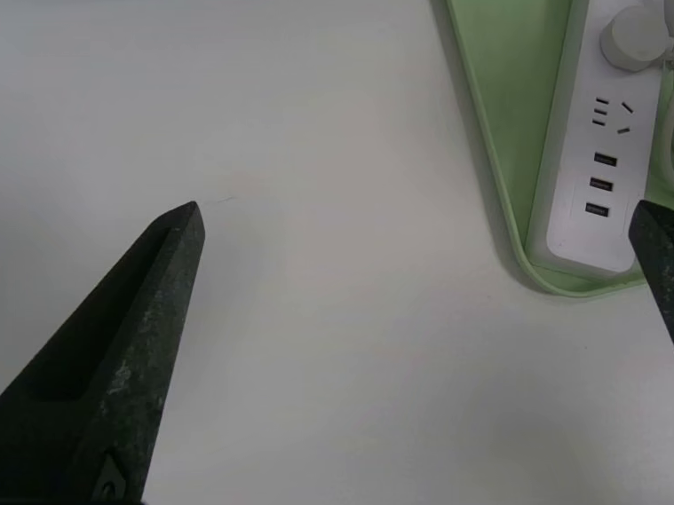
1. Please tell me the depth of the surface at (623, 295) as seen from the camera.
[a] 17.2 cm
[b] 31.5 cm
b
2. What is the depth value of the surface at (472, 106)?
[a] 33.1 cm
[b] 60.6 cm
a
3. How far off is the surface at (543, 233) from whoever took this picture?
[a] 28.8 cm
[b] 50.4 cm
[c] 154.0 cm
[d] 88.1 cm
a
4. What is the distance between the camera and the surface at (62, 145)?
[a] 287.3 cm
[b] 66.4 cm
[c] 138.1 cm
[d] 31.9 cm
d
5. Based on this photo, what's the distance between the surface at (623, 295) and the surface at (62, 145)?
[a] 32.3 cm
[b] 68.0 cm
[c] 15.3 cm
a
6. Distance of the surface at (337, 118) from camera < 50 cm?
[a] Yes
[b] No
a
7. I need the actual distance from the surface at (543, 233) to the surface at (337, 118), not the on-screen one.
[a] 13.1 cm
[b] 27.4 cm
a
